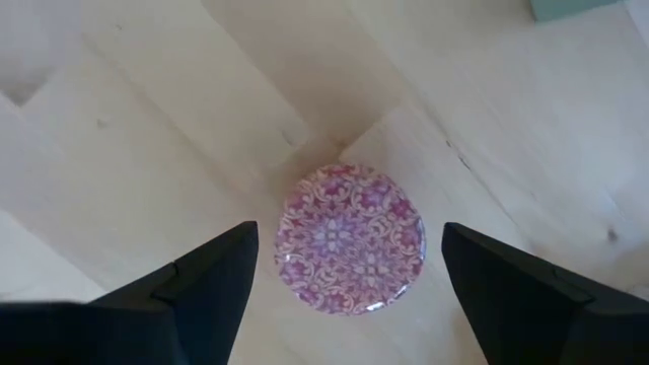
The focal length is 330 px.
| true width of the pink patterned tin | 2.2 inches |
| the pink patterned tin distance to camera | 5.0 inches |
